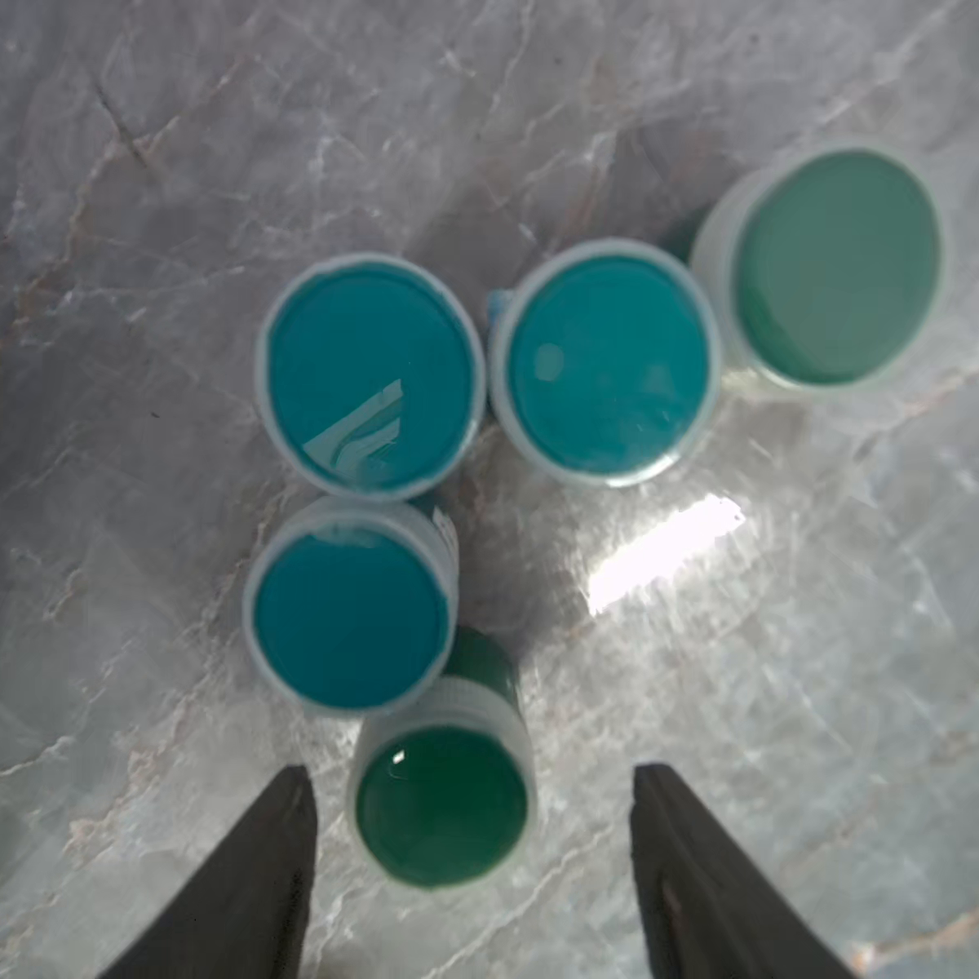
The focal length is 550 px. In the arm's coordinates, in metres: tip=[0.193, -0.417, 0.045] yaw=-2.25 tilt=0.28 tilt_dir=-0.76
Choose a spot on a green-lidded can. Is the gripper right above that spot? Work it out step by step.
Green-lidded can: pixel (440, 790)
Going straight down, the gripper lands at: (465, 793)
Error right in the picture ≈ -0.005 m
Error up in the picture ≈ 0.003 m
Picture right, in the arm's axes = (cos(yaw), sin(yaw)) = (cos(-2.25), sin(-2.25)) = (-0.628, -0.778)
Picture up, in the arm's axes = (-sin(yaw), cos(yaw)) = (0.778, -0.628)
Move = error right · picture right + error up · picture up = -0.005 · (-0.628, -0.778) + 0.003 · (0.778, -0.628) = (0.005, 0.002) m
New position = tip + move = (0.193, -0.417) + (0.005, 0.002) = (0.198, -0.415) m
Length of the move = √(0.005² + 0.002²) = 0.005 m
Lined up (within 0.02 m)? 0.005 < 0.02, so yes
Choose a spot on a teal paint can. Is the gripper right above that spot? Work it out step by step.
Teal paint can: pixel (370, 375)
Going straight down, the gripper lands at: (465, 793)
Error right in the picture ≈ -0.014 m
Error up in the picture ≈ 0.066 m
Picture right, in the arm's axes = (cos(yaw), sin(yaw)) = (cos(-2.25), sin(-2.25)) = (-0.628, -0.778)
Picture up, in the arm's axes = (-sin(yaw), cos(yaw)) = (0.778, -0.628)
Move = error right · picture right + error up · picture up = -0.014 · (-0.628, -0.778) + 0.066 · (0.778, -0.628) = (0.060, -0.031) m
New position = tip + move = (0.193, -0.417) + (0.060, -0.031) = (0.253, -0.448) m
Length of the move = √(0.060² + (-0.031)²) = 0.068 m
Lined up (within 0.02 m)? 0.068 ≥ 0.02, so no
